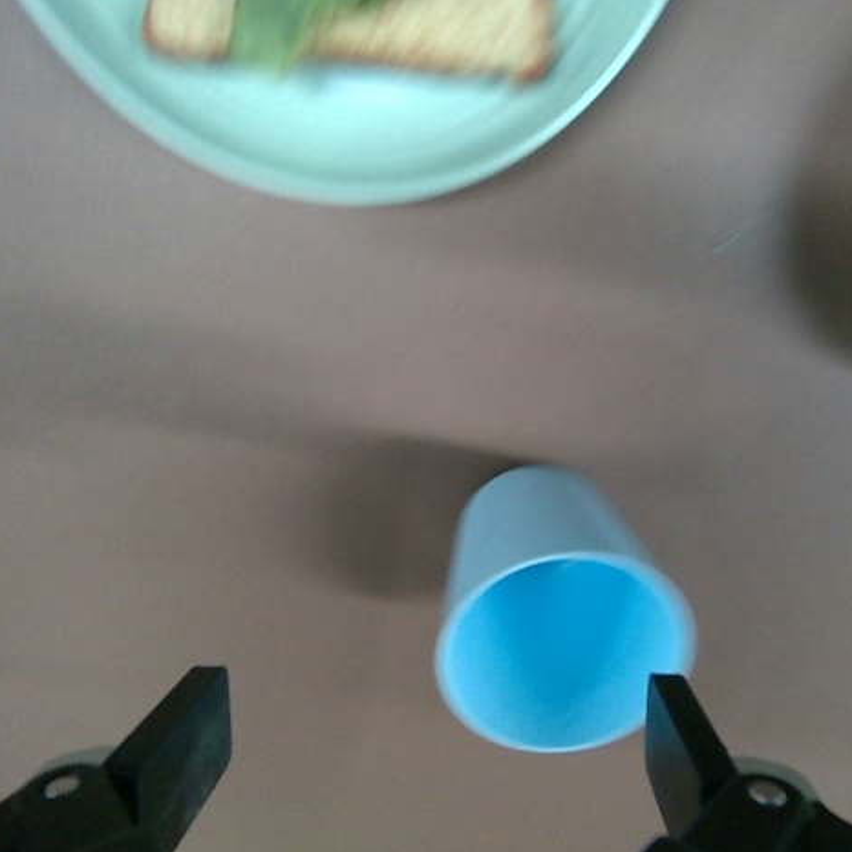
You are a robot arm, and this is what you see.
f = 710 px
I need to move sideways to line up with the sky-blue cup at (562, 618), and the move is 4.1cm right.
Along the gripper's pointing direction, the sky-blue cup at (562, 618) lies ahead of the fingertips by 11.7cm.
